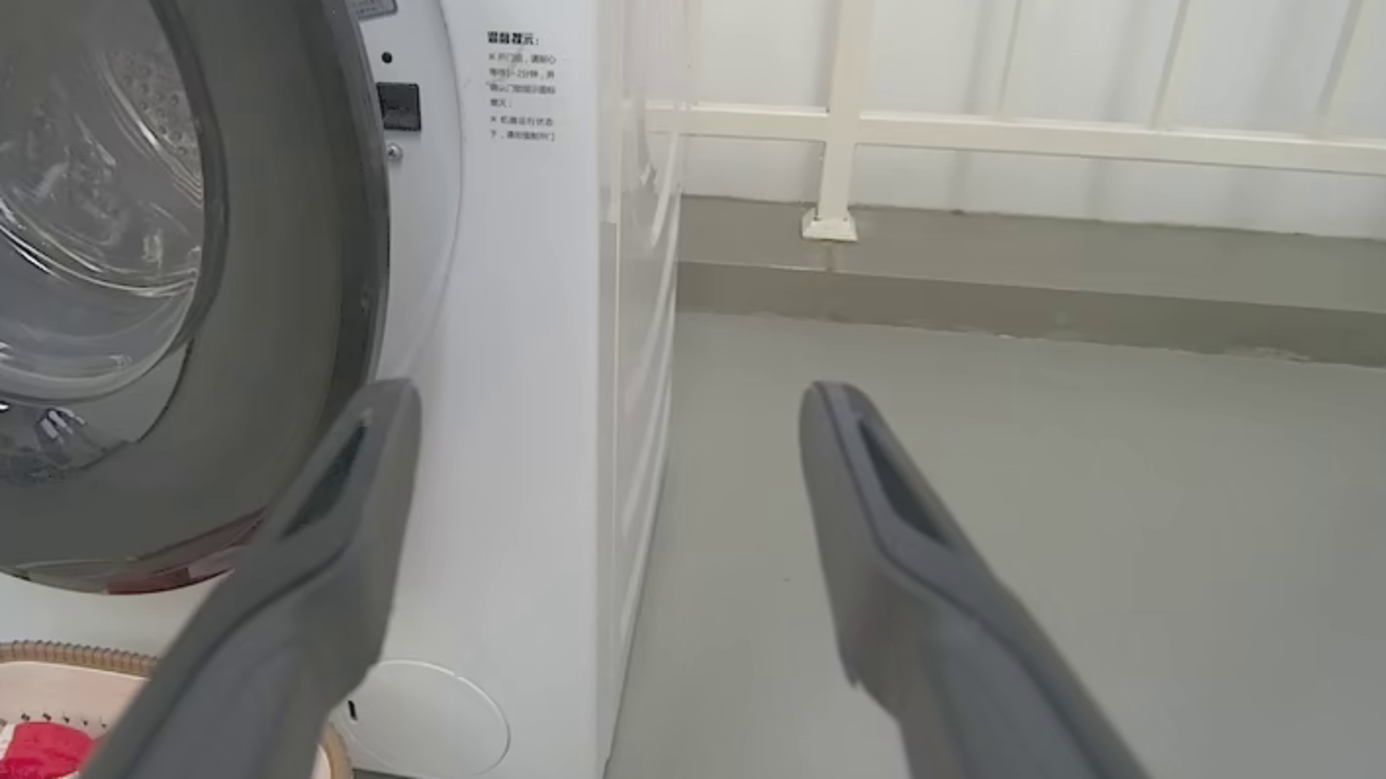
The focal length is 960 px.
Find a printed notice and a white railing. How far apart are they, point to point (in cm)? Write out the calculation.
Printed notice: at (523, 91), depth ≈ 40.4 cm
White railing: at (1062, 139), depth ≈ 124.6 cm
Difference across the image ≈ 67.0 cm
Depth difference = 124.6 - 40.4 = 84.2 cm
Straight-line distance = √(difference across the image² + depth difference²) = √(67.0² + 84.2²) = 107.6 cm
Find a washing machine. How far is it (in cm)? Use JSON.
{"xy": [253, 45], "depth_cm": 37.1}
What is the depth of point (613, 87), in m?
0.42
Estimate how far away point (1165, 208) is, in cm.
134.2
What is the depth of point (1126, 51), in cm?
124.1
